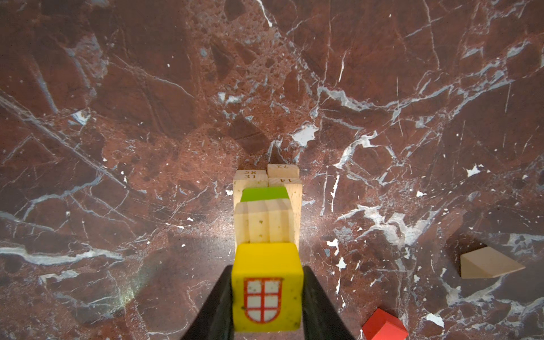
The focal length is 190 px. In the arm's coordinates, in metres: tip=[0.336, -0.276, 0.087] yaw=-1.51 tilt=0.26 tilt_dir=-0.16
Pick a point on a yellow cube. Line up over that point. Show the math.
Yellow cube: at (267, 291)
Spot straight below the gripper: (268, 279)
Error right in the picture ≈ -0.002 m
Error up in the picture ≈ 0.008 m (measured in the arm's xy plane; from this camera angle, the point appears below the landing spot)
Picture right, in the arm's axes = (cos(yaw), sin(yaw)) = (cos(-1.51), sin(-1.51)) = (0.061, -0.998)
Picture up, in the arm's axes = (-sin(yaw), cos(yaw)) = (0.998, 0.061)
Move = error right × picture right + error up × picture up = -0.002 × (0.061, -0.998) + 0.008 × (0.998, 0.061) = (0.008, 0.002) m
New position = tip + move = (0.336, -0.276) + (0.008, 0.002) = (0.344, -0.274) m
Length of the move = √(0.008² + 0.002²) = 0.008 m
Lined up before the move (within 0.02 m)? 0.008 < 0.02, so yes
